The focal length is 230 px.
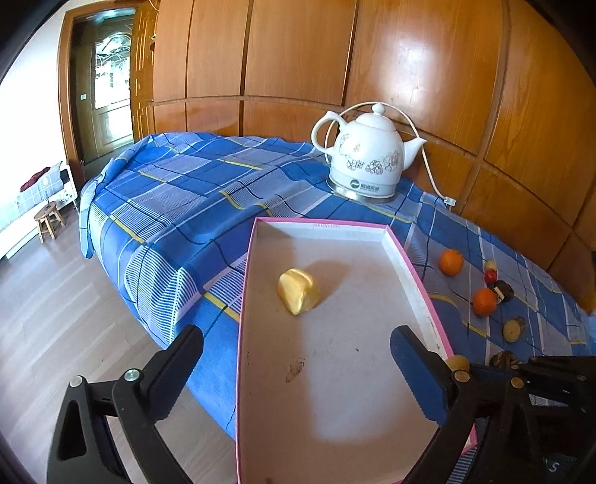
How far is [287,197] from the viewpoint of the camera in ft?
1.225

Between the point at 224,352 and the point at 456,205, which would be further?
the point at 456,205

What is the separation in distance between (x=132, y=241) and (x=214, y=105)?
2.350 feet

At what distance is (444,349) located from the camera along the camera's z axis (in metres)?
0.170

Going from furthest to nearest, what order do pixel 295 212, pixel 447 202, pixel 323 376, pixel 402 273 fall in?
1. pixel 447 202
2. pixel 295 212
3. pixel 402 273
4. pixel 323 376

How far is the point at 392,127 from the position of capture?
0.353 m

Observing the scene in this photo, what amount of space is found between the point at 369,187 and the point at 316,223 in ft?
0.576

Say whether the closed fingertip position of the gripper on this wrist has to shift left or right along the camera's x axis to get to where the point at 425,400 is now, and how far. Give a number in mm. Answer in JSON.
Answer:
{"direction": "right", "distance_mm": 49}

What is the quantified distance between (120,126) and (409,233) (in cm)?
426.2

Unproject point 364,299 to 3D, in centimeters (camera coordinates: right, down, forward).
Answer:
(7.3, 4.2, 23.7)

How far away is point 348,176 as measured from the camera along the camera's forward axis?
40.2cm

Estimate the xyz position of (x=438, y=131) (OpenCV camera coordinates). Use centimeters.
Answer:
(34.2, -30.7, 40.6)

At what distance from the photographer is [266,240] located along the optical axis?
0.291m

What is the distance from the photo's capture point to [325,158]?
565 millimetres

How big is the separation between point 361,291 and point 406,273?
6.2cm

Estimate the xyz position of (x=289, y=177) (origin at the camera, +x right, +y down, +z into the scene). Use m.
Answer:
(-0.013, -0.168, 0.449)

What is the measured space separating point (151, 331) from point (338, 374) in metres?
0.235

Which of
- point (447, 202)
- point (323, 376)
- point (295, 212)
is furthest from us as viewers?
point (447, 202)

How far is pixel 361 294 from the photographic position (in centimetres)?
24.3

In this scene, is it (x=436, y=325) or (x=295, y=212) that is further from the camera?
(x=295, y=212)

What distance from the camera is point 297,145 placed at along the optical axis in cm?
63.3

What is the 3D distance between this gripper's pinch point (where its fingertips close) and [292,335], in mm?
77

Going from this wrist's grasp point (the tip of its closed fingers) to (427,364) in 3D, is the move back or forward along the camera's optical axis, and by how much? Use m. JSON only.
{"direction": "back", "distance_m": 0.059}

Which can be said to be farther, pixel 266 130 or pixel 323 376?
pixel 266 130

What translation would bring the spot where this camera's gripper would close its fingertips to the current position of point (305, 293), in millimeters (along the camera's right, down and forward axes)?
(8, -5, 71)

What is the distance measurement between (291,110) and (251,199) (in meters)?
0.411

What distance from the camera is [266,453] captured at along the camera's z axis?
12.0 centimetres
